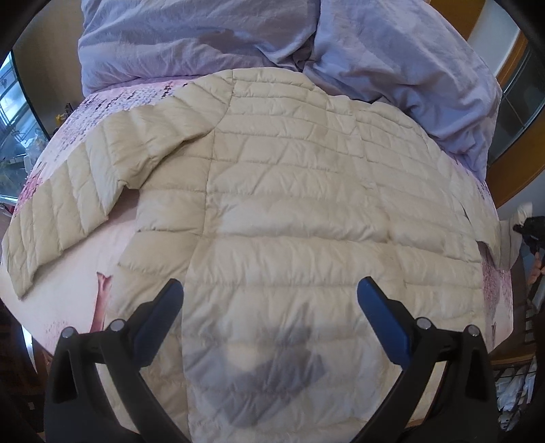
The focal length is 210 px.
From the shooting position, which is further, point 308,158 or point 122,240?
point 308,158

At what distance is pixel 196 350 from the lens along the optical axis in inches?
5.53

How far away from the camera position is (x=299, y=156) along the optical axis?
238 millimetres

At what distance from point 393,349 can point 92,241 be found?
0.289 m

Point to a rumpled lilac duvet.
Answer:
(273,37)

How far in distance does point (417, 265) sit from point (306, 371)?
0.552 ft

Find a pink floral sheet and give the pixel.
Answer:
[68,307]

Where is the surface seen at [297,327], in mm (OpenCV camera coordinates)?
(21, 84, 152)

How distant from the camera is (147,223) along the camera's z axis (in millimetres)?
179

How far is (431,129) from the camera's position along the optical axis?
357mm

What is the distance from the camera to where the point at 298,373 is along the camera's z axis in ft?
0.448

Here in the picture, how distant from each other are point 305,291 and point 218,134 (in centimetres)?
20.7

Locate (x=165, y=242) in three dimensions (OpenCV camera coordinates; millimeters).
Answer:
(-95, 18, 171)

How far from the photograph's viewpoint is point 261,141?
9.55 inches

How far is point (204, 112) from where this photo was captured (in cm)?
25.4

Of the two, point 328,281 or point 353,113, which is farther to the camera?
point 353,113

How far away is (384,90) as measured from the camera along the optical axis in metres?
0.327

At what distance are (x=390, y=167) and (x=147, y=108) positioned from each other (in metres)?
0.382

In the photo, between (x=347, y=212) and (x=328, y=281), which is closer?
(x=328, y=281)
